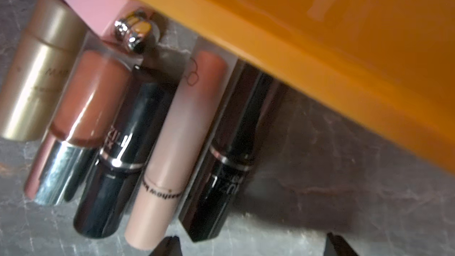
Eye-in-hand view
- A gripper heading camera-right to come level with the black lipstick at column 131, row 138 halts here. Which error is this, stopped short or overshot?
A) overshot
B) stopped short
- A
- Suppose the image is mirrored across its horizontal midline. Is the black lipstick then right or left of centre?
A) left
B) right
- A
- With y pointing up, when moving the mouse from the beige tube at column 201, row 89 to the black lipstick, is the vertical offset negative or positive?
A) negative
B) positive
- A
